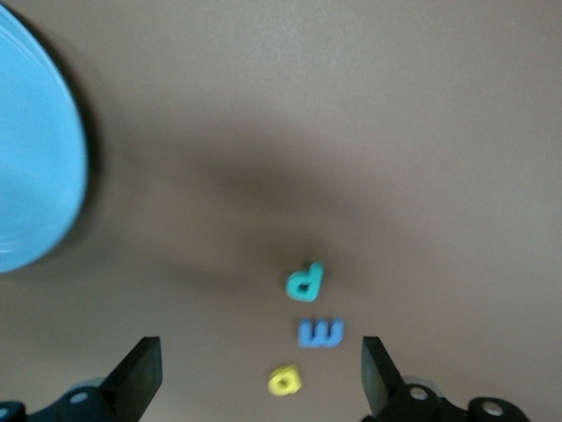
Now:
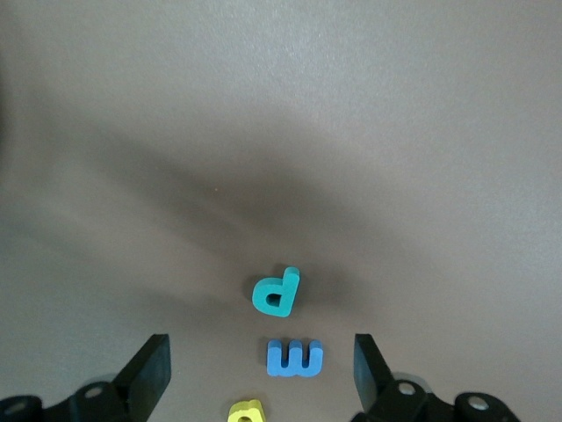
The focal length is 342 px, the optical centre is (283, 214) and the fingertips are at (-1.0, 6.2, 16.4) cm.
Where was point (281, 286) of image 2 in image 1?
[308, 277]
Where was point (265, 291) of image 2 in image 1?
[296, 282]
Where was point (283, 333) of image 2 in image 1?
[310, 313]
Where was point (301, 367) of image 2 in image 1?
[325, 339]
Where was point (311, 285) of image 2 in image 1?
[332, 274]
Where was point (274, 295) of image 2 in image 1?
[303, 285]
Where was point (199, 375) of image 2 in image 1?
[245, 349]
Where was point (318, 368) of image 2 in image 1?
[338, 340]
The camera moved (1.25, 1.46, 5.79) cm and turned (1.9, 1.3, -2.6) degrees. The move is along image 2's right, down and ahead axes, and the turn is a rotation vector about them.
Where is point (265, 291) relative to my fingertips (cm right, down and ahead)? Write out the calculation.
Same point in image 1: (296, 282)
Lens distortion: small
Corrected for the turn = (296, 282) rotated by (-1.9, -1.3, 2.6) degrees = (285, 294)
Shift in x = 285 - 265 = 20 px
Pixels from centre = 285 - 283 = 2 px
Depth = (focal length × move right - pixels from centre × move ahead) / shift = (342 × 1.25 - 2 × 5.79) / 20 = (427.5 - 11.58) / 20 = 415.92 / 20 = 20.8 cm
Right of the camera = (x - centre x) × depth / focal length = (265 - 283) × 20.8 / 342 = -1.1 cm
Down from the camera = (y - centre y) × depth / focal length = (291 - 214) × 20.8 / 342 = 4.7 cm
Offset = (right, down, depth) - fingertips = (-1.1, 4.7, 20.8) - (-1.0, 6.2, 16.4) = (-0.1, -1.5, 4.4) cm
If I closed now, would that point be between the fingertips? no
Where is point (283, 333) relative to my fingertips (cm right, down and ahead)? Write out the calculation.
Same point in image 1: (310, 313)
Lens distortion: small
Corrected for the turn = (310, 313) rotated by (-1.9, -1.3, 2.6) degrees = (298, 326)
Shift in x = 298 - 283 = 15 px
Pixels from centre = 298 - 283 = 15 px
Depth = (focal length × move right - pixels from centre × move ahead) / shift = (342 × 1.25 - 15 × 5.79) / 15 = (427.5 - 86.85) / 15 = 340.65 / 15 = 22.7 cm
Right of the camera = (x - centre x) × depth / focal length = (283 - 283) × 22.7 / 342 = 0.0 cm
Down from the camera = (y - centre y) × depth / focal length = (333 - 214) × 22.7 / 342 = 7.9 cm
Offset = (right, down, depth) - fingertips = (0.0, 7.9, 22.7) - (-1.0, 6.2, 16.4) = (1.0, 1.7, 6.3) cm
If I closed now, would that point be between the fingertips? no
